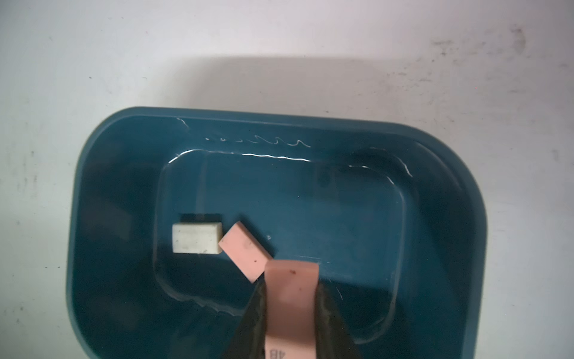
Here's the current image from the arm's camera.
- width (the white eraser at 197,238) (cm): 2.6
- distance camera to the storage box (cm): 14.6
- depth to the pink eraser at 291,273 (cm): 8.4
